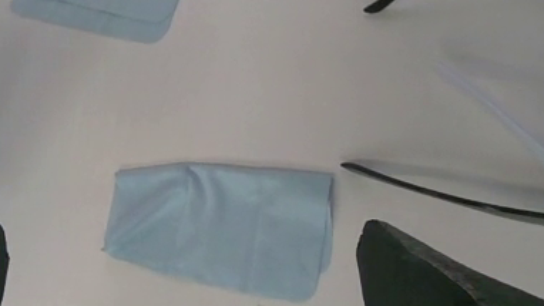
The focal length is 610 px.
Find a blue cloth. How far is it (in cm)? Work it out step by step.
Location: (222, 225)
Edges: (108, 220), (331, 238)
Size in pixels = √((331 − 108)² + (238 − 220)²) = 224 px
Physical size ≈ 13.8 cm
Depth = focal length × physical size / size in pixels = 610 × 13.8 / 224 = 37.6 cm
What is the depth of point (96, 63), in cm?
42.4
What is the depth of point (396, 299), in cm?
12.3
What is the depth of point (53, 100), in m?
0.428
